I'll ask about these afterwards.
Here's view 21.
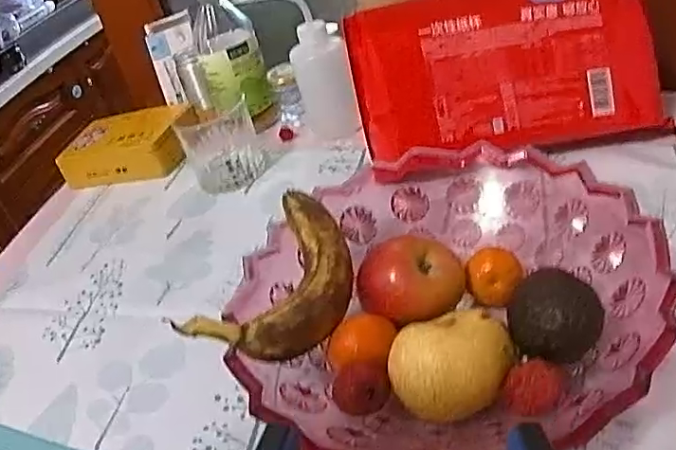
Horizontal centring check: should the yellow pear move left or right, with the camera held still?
Left

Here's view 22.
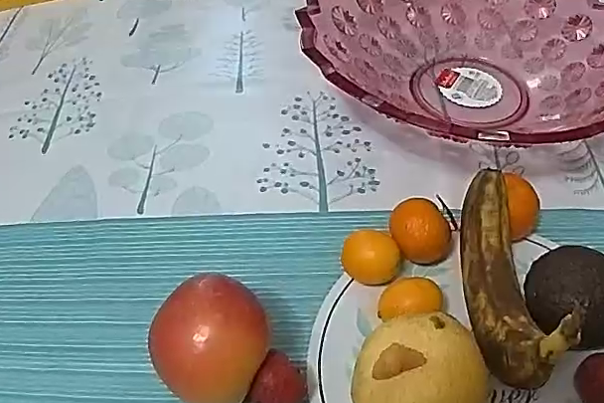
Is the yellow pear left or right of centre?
Right

